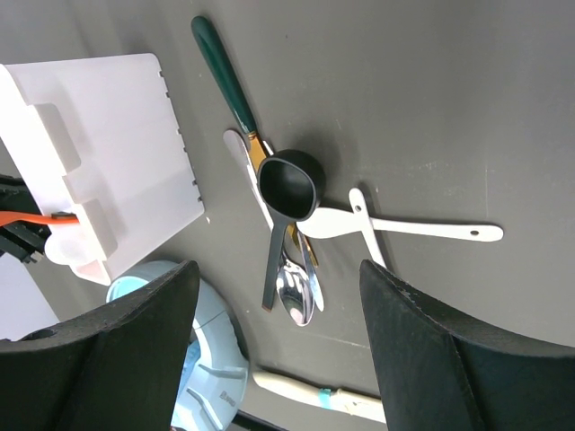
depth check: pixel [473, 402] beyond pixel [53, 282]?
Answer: No.
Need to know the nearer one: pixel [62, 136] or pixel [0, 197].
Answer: Pixel [62, 136].
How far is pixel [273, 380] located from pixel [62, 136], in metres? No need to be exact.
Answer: Approx. 0.31 meters.
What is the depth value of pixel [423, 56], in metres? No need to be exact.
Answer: Approx. 0.18 meters.
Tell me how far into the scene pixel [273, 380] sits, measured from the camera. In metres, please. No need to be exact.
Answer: Approx. 0.39 meters.
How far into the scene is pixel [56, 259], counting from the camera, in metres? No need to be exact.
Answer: Approx. 0.23 meters.
